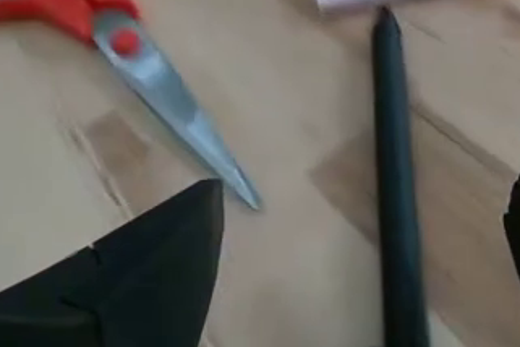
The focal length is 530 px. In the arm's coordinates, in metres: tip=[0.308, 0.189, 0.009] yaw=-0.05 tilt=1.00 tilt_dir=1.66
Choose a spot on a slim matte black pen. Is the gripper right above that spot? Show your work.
Slim matte black pen: pixel (392, 156)
Spot straight below the gripper: (381, 231)
Gap right in the image ≈ 0.004 m
Gap up in the image ≈ 0.019 m
Image right, in the arm's axes = (cos(yaw), sin(yaw)) = (cos(-0.05), sin(-0.05)) = (0.999, -0.050)
Image up, in the arm's axes = (-sin(yaw), cos(yaw)) = (0.050, 0.999)
Move = gap right × image right + gap up × image up = 0.004 × (0.999, -0.050) + 0.019 × (0.050, 0.999) = (0.005, 0.019) m
Goal = tip + move = (0.308, 0.189) + (0.005, 0.019) = (0.313, 0.208) m
Length of the move = √(0.005² + 0.019²) = 0.01965 m
Lined up (within 0.02 m)? 0.01965 < 0.02, so yes
